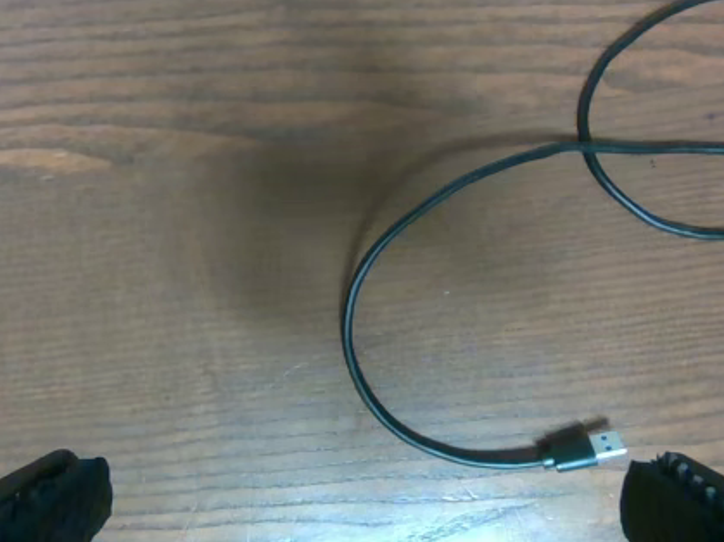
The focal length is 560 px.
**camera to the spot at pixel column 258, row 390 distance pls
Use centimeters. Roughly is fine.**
~25 cm.

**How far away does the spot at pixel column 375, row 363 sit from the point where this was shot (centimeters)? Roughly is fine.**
~25 cm.

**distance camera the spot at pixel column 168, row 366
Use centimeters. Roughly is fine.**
~26 cm.

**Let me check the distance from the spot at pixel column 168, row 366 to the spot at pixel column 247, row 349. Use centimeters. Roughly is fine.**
~4 cm.

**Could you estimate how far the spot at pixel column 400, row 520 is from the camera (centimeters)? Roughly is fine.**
~24 cm.

